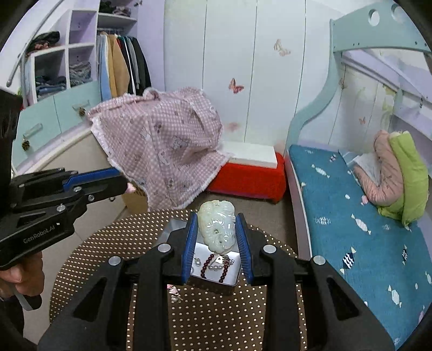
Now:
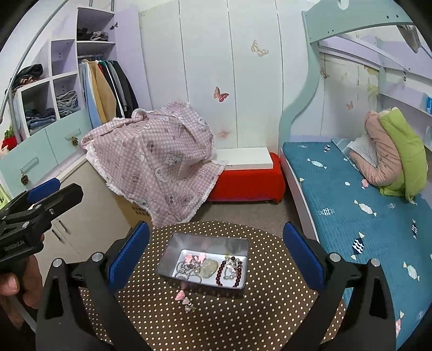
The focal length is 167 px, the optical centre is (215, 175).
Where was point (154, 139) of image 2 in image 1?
[163, 120]
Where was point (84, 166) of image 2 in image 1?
[88, 138]
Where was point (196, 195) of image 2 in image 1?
[196, 182]
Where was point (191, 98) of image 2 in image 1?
[205, 86]
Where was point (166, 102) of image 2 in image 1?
[180, 86]
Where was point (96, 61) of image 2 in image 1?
[115, 36]
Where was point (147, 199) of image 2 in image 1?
[147, 179]
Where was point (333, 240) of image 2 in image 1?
[325, 250]
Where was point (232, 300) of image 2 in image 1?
[220, 296]
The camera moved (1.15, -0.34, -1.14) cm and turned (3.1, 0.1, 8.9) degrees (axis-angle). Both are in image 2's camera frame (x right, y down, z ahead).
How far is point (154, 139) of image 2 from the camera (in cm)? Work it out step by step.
Match in image 1: (163, 120)
Lens distortion: too large to triangulate
Estimated depth ≈ 79.6 cm
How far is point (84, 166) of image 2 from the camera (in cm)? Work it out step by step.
Match in image 1: (88, 138)
Lens distortion: too large to triangulate
Estimated depth ≈ 76.3 cm
